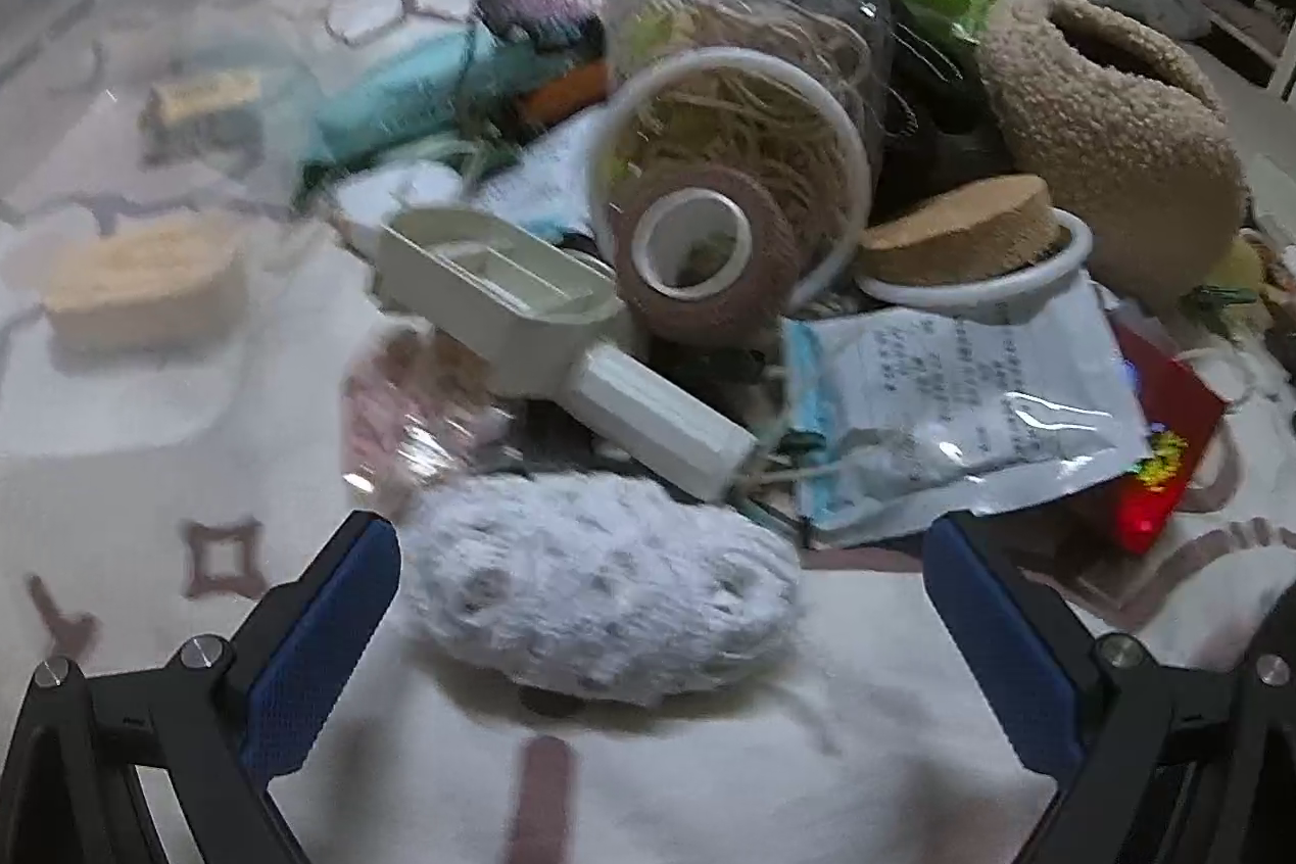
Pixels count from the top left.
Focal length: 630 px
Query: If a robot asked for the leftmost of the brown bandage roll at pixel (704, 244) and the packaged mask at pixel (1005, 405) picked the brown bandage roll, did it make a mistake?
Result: no
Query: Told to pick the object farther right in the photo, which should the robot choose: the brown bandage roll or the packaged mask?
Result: the packaged mask
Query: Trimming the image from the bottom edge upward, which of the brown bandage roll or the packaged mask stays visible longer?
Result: the brown bandage roll
